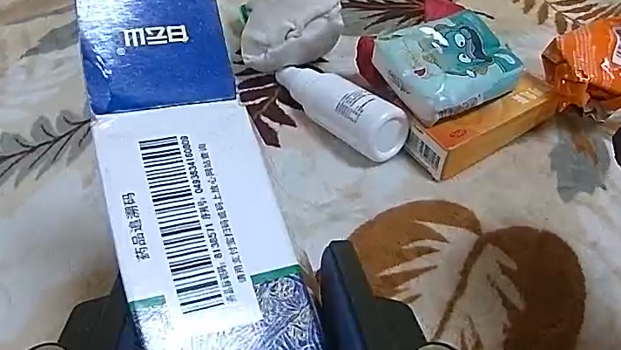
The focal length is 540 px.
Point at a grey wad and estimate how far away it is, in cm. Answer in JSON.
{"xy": [288, 32], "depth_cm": 31.0}
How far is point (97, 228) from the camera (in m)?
0.23
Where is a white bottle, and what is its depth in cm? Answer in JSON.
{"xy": [347, 111], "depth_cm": 26.6}
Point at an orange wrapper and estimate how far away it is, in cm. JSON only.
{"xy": [598, 59], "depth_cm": 25.2}
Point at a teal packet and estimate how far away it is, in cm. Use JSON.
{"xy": [447, 59], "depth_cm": 26.1}
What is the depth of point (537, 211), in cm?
22.7
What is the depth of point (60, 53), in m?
0.38
